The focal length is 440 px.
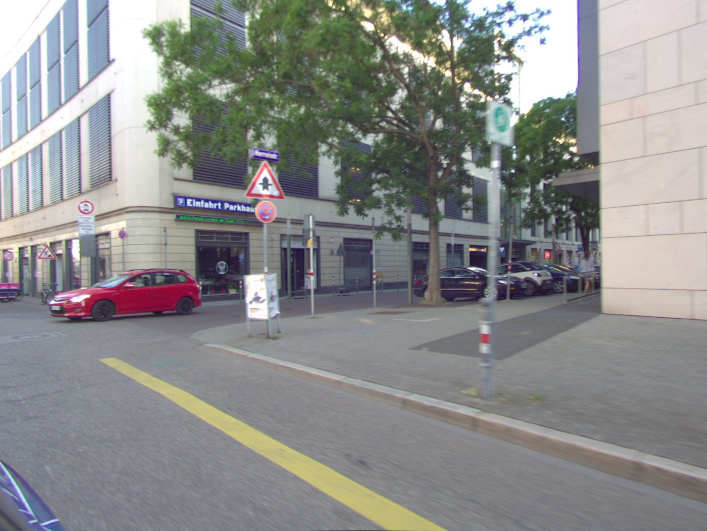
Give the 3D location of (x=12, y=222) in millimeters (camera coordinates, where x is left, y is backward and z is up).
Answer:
(25578, -33615, 3149)

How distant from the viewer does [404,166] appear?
1729 cm

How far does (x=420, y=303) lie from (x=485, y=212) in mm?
32884

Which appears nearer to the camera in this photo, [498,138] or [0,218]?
[498,138]

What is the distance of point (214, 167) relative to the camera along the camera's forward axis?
2171 cm

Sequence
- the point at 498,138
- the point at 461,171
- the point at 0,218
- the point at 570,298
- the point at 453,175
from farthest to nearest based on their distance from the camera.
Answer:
the point at 0,218 → the point at 453,175 → the point at 461,171 → the point at 570,298 → the point at 498,138

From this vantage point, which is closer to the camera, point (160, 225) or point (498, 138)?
point (498, 138)

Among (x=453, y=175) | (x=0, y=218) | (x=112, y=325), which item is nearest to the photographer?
(x=112, y=325)

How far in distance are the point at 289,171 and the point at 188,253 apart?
24.7 ft

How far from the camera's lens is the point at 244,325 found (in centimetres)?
949

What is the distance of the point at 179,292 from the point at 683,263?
45.8ft

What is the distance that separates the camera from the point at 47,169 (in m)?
28.2

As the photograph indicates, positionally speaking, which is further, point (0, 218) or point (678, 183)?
point (0, 218)

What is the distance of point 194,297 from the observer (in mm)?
15264

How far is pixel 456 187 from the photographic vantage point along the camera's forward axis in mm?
15169

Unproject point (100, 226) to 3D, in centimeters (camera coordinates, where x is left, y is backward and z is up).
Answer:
(1247, -2199, 186)

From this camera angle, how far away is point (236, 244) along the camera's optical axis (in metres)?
23.0

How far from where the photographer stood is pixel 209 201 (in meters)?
21.4

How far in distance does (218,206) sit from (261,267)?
392cm

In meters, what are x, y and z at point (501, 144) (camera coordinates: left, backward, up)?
(-1.56, -4.61, 1.24)

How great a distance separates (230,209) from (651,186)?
1825 centimetres

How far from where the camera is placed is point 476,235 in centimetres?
4148

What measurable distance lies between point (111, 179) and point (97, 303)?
10.2 metres
